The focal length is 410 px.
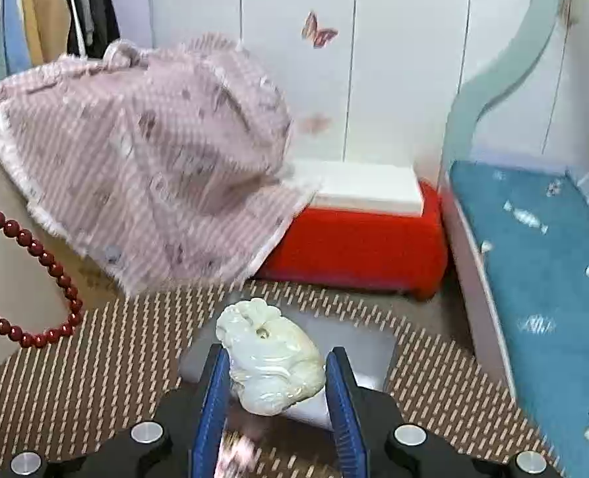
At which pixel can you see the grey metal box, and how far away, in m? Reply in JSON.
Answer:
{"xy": [369, 349], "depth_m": 0.287}

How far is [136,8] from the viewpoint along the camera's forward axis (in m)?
1.23

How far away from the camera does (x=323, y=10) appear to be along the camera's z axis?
4.100 feet

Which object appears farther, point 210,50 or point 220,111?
point 210,50

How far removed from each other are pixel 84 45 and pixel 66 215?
642mm

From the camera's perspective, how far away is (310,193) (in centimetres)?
131.4

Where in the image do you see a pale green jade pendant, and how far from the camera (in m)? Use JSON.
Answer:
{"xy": [270, 355], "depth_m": 0.124}

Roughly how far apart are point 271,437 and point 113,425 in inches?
5.40

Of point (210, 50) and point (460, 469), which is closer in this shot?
point (460, 469)

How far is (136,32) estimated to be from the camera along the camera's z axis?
4.211ft

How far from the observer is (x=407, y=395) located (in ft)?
1.06

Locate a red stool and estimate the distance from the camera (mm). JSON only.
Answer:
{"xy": [356, 237], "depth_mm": 1310}

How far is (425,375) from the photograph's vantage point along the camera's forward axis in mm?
341

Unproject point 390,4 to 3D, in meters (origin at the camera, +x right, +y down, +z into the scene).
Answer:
(0.335, -0.804, 1.200)

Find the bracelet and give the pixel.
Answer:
(39, 283)

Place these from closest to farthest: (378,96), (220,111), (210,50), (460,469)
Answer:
(460,469) → (220,111) → (210,50) → (378,96)

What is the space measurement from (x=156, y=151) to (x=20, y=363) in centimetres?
63.0

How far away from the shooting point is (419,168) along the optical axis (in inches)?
59.82

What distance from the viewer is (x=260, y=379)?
12.0cm

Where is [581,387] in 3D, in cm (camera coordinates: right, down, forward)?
(56.7, 28.1, 61.1)

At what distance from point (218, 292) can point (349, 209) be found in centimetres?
92.3

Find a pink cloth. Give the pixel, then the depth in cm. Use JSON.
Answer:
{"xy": [158, 157], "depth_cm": 88.1}
